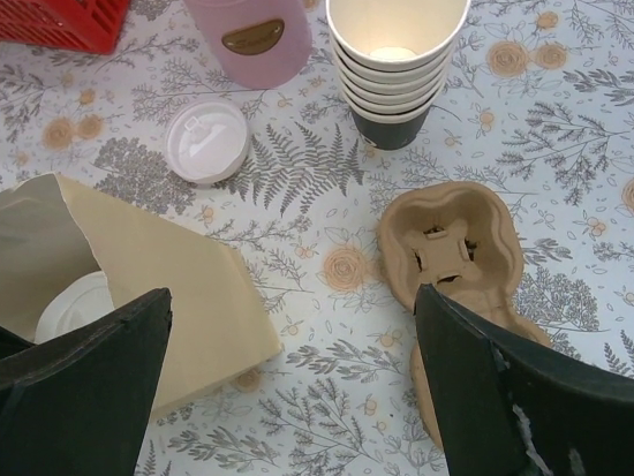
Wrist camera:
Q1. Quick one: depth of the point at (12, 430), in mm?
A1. 65 millimeters

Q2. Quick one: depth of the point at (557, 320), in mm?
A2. 408 millimeters

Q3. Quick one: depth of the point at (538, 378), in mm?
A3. 78 millimeters

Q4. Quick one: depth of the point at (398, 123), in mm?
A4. 364 millimeters

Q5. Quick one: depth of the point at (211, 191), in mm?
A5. 473 millimeters

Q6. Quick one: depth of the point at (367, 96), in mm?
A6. 322 millimeters

